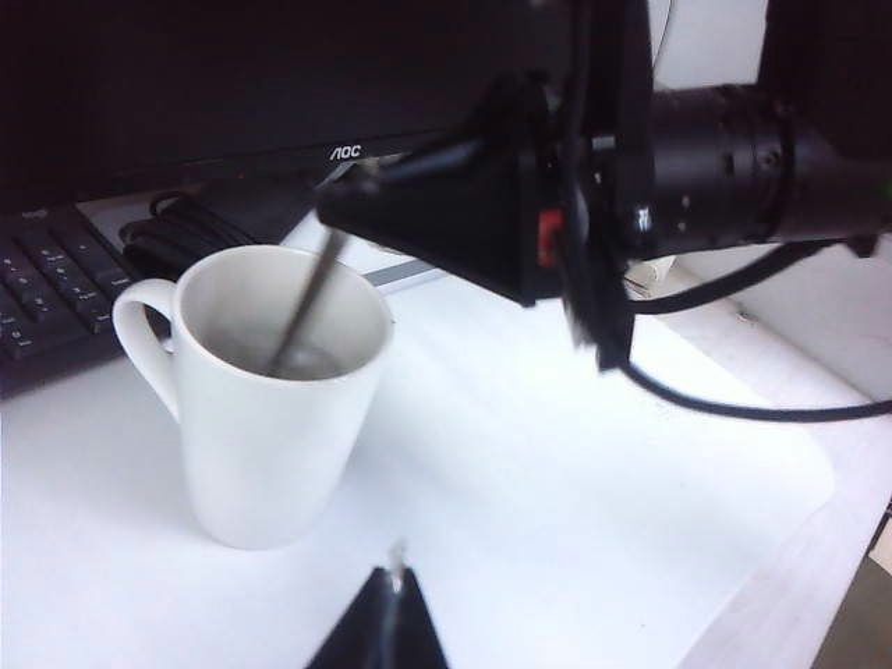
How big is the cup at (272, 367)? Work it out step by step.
Real size ≈ 12.2 cm
Edges: (222, 251), (328, 496)
Size in the image = √((328 − 222)² + (496 − 251)²) = 267 px
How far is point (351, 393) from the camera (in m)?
0.239
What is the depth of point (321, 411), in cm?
23.6
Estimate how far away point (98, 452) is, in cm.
31.2
